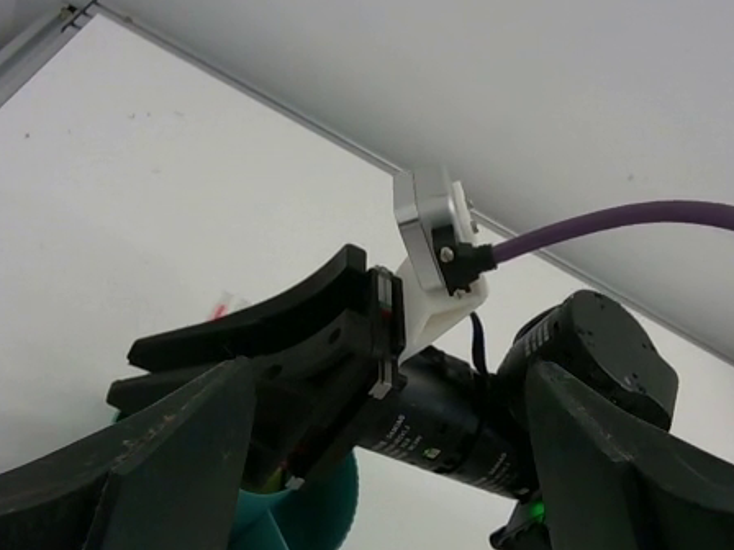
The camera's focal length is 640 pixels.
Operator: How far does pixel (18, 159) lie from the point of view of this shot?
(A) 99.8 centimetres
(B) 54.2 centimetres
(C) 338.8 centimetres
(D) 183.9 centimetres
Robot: (B) 54.2 centimetres
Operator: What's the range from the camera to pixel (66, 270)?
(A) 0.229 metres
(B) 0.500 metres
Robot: (B) 0.500 metres
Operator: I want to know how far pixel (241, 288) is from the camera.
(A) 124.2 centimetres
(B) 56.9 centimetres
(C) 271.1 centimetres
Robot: (B) 56.9 centimetres
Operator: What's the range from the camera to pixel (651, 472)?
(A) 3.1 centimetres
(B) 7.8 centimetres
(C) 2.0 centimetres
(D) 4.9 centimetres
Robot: (B) 7.8 centimetres
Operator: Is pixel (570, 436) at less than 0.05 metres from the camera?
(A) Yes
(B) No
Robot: (B) No
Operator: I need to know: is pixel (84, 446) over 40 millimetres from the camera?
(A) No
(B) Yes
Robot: (B) Yes
